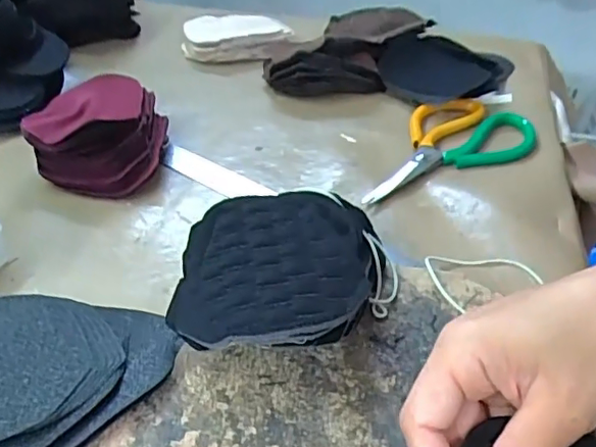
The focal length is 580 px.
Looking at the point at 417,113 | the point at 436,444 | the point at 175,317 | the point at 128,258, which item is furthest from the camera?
the point at 417,113

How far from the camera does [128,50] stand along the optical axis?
1.963ft

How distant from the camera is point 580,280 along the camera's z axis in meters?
0.24

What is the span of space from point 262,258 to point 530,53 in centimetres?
50.7

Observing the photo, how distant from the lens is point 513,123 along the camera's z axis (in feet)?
1.73

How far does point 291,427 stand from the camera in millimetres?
276

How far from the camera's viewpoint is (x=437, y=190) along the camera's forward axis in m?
0.45

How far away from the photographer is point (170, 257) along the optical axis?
387 mm

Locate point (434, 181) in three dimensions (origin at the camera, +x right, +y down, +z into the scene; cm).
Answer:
(10.8, -3.3, 46.2)

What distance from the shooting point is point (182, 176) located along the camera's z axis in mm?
450

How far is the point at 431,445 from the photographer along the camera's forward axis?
0.23 m

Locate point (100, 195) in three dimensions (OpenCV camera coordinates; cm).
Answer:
(-14.3, -2.0, 42.2)

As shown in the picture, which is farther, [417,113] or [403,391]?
[417,113]

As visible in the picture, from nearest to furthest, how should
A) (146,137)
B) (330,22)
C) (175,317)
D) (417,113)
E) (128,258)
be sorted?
(175,317) → (128,258) → (146,137) → (417,113) → (330,22)

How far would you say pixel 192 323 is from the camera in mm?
286

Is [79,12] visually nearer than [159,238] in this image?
No

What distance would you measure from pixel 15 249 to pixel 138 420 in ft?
0.55

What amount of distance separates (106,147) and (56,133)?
0.04 metres

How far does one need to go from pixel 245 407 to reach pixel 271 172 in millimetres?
227

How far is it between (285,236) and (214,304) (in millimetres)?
57

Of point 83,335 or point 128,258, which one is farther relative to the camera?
point 128,258

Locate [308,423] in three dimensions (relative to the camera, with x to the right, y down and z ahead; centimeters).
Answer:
(0.5, 9.5, 27.8)

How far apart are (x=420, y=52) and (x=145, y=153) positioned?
0.31 metres
